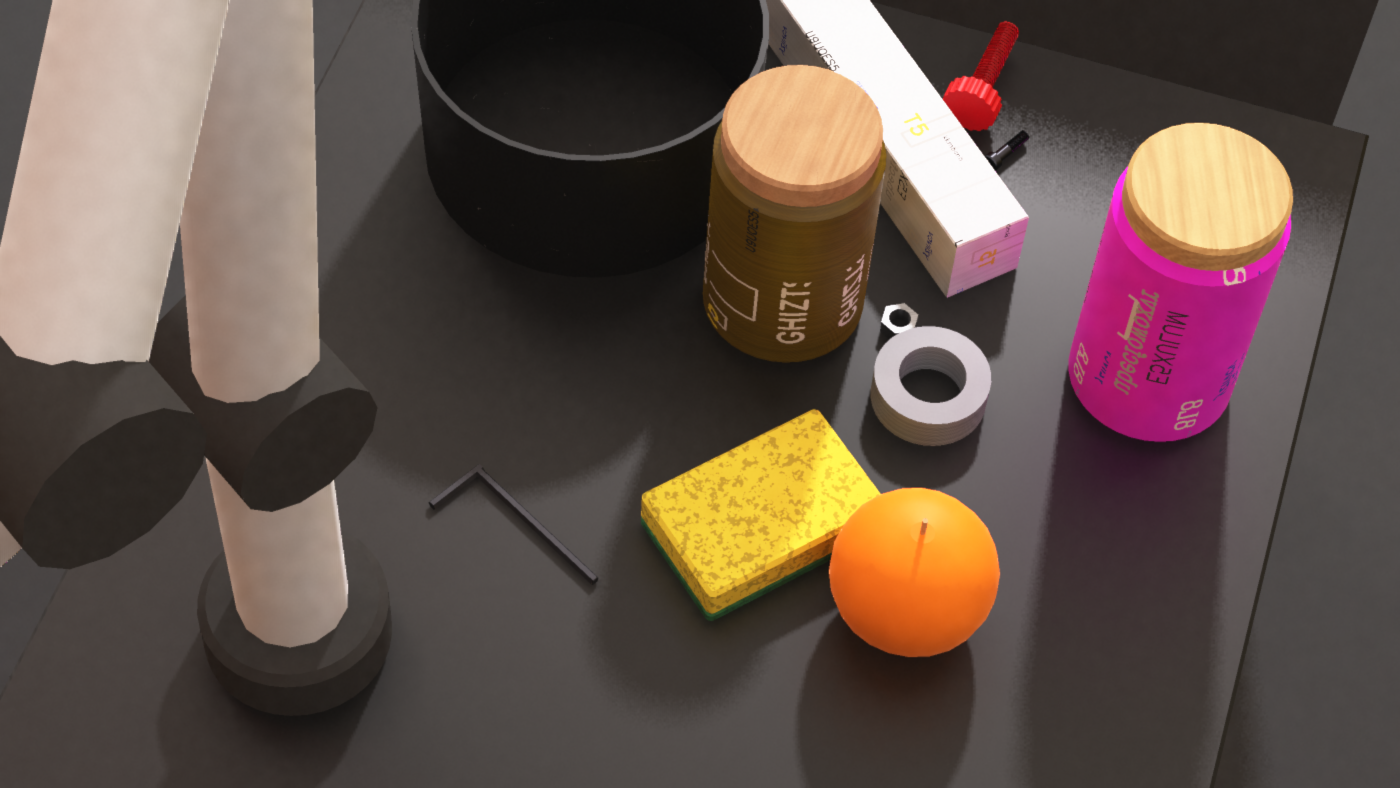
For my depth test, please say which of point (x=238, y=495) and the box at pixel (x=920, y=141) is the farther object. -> the box at pixel (x=920, y=141)
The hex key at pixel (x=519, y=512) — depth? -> 1.26 meters
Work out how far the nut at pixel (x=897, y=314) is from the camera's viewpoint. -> 1.33 meters
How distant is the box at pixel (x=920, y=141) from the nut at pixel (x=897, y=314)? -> 0.09 meters
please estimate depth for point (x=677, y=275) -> 1.34 meters
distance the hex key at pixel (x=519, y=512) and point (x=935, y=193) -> 0.25 meters
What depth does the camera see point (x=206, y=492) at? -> 1.26 meters
